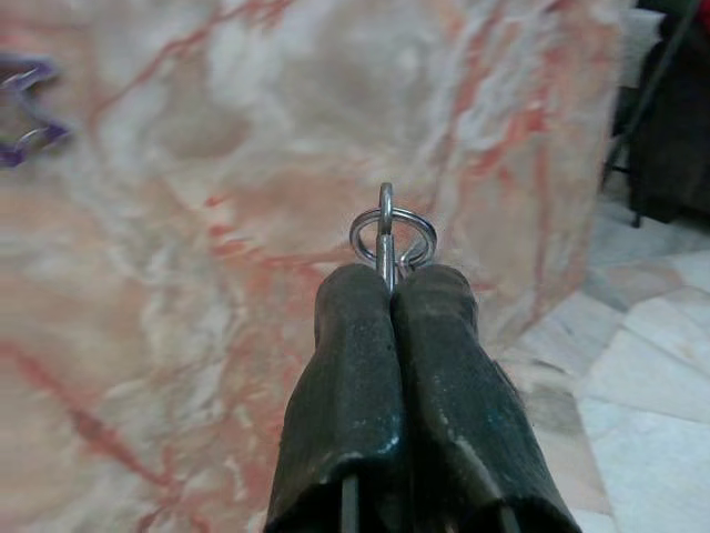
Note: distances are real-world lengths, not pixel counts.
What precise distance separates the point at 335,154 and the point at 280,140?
5.5cm

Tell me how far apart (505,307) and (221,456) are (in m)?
0.465

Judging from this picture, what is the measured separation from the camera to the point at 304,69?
0.341 m

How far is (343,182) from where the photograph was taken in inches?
16.05

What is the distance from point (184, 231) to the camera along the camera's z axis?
33.7 cm

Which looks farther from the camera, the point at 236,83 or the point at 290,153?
the point at 290,153

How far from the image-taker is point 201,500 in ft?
1.542

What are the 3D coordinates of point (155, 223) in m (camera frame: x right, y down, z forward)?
(-0.144, -0.032, 0.321)

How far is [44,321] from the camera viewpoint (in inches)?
11.96

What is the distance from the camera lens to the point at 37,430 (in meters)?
0.334

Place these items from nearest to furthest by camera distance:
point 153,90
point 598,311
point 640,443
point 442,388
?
point 442,388, point 153,90, point 640,443, point 598,311

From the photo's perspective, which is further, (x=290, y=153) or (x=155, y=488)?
(x=155, y=488)

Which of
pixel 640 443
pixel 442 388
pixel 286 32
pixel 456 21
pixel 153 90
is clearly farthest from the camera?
pixel 640 443

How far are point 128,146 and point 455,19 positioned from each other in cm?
30.1

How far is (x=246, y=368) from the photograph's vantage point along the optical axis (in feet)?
1.412

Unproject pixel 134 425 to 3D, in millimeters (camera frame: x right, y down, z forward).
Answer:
(-190, 132, 382)

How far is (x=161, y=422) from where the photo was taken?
39.7cm

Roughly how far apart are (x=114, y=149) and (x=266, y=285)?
166 millimetres

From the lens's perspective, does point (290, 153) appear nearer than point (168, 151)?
No

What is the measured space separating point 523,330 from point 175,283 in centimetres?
61.3

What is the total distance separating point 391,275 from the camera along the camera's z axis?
0.108m

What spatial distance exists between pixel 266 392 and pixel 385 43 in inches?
13.51

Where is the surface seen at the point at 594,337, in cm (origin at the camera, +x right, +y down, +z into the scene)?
(53.3, 15.4, 102.6)
